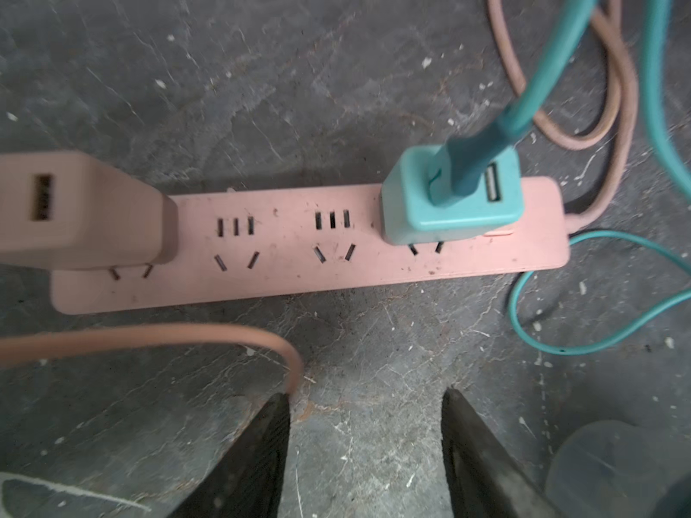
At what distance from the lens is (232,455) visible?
6.8 cm

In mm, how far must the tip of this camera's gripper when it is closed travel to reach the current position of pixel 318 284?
51

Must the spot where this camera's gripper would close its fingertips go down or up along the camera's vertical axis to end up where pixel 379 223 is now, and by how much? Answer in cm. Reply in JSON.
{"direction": "up", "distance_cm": 6.2}

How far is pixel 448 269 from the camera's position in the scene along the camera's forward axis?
13.0cm

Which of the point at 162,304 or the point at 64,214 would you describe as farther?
the point at 162,304

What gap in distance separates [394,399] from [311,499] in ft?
0.19

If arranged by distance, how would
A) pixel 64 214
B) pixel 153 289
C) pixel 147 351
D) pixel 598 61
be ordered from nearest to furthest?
pixel 64 214, pixel 153 289, pixel 147 351, pixel 598 61

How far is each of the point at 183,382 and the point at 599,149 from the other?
26.7cm

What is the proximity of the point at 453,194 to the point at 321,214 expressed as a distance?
0.07 m

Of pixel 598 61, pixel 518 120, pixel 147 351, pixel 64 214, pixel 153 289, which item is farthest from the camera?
pixel 598 61

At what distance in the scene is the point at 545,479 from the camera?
15.0 centimetres

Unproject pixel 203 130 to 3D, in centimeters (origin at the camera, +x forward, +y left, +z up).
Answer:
(16.0, 7.6, 6.5)

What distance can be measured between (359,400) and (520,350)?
0.09m

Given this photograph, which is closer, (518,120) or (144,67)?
(518,120)

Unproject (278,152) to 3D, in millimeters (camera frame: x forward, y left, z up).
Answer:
(161, 36, 56)

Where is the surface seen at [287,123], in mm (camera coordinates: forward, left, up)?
(162, 32, 72)

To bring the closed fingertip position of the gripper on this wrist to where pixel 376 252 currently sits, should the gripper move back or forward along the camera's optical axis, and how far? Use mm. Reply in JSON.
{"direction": "forward", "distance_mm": 33}

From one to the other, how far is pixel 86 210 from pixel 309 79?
0.419 ft

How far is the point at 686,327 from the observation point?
16.2 cm

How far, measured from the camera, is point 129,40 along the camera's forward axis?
0.16 metres

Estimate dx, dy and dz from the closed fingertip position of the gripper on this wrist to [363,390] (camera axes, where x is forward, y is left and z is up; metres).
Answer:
(0.054, -0.003, -0.016)

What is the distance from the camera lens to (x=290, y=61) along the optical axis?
0.17 m

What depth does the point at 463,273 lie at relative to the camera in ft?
0.43

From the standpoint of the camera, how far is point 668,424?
15.6cm

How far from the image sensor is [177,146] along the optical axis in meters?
0.16

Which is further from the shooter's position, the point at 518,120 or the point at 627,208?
the point at 627,208

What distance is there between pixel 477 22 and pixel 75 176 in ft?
0.72
